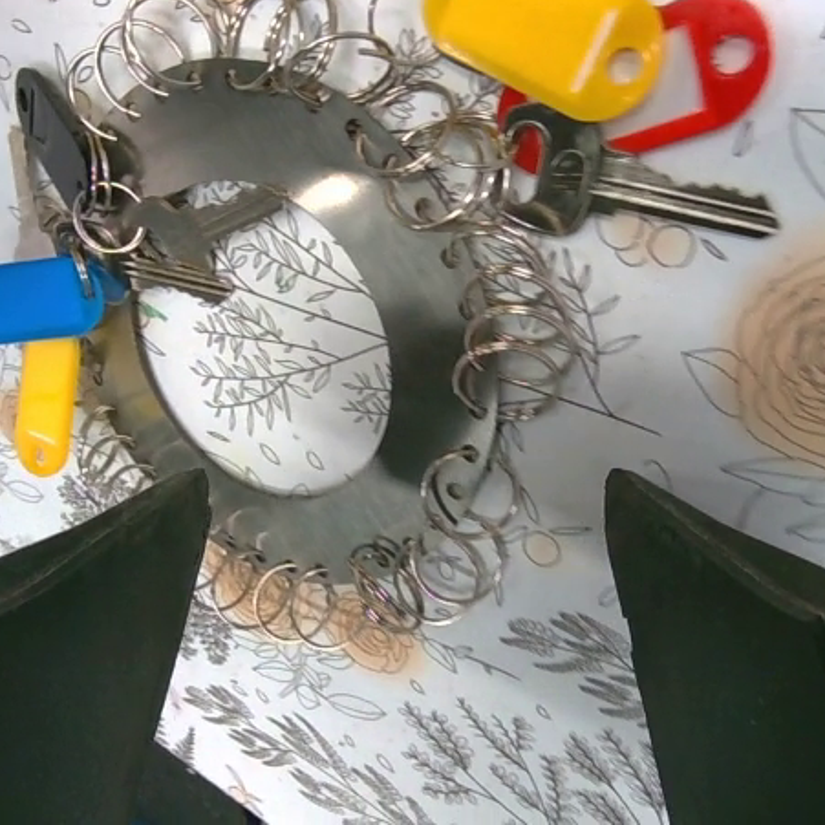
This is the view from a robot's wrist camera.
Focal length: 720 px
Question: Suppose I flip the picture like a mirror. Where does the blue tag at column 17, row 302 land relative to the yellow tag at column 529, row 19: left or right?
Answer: Right

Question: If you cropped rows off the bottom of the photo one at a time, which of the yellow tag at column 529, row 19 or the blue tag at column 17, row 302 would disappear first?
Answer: The blue tag

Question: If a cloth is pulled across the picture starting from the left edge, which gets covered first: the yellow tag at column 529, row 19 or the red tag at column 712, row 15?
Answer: The yellow tag

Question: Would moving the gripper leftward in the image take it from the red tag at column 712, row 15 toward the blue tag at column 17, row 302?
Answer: Yes

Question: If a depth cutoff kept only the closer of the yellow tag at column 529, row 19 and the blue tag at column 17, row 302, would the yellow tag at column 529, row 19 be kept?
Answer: Yes

